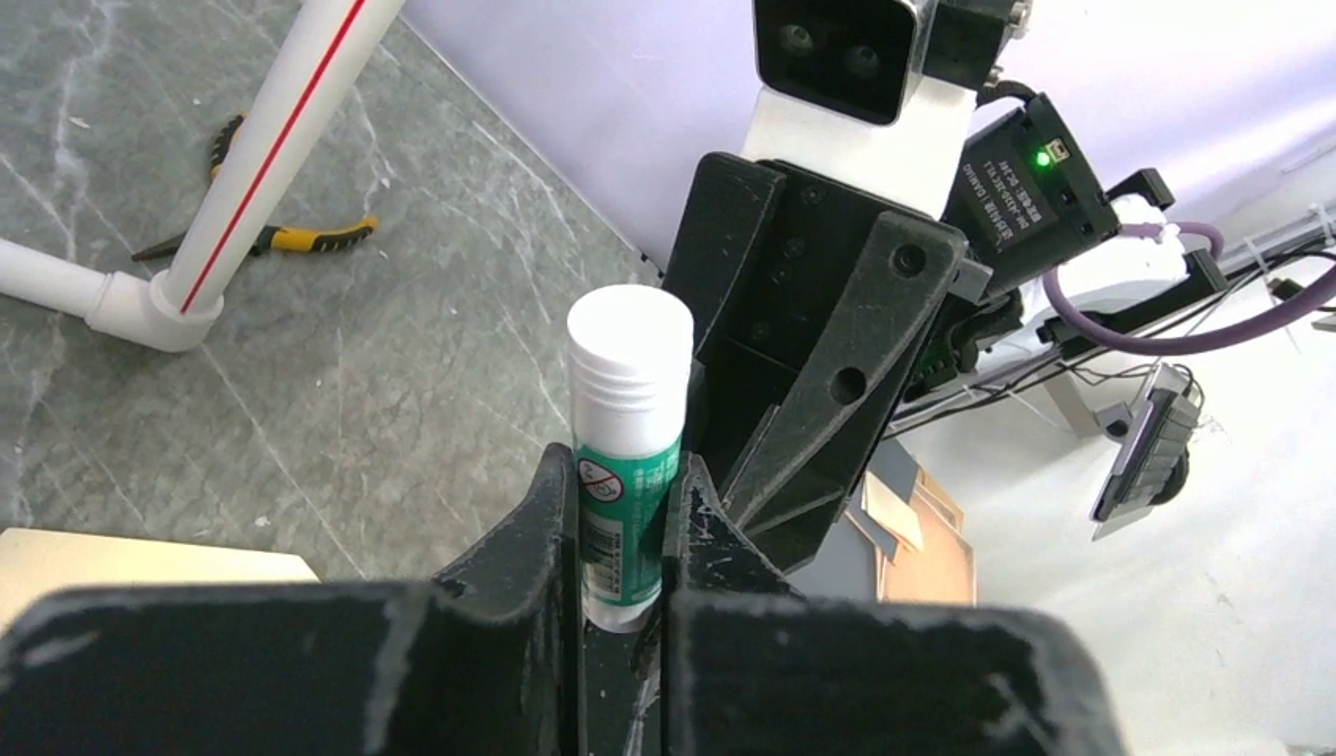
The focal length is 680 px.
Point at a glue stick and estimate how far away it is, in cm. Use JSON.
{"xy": [627, 322], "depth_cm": 10.3}
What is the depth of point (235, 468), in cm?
38.2
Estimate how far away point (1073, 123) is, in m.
0.687
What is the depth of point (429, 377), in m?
0.504
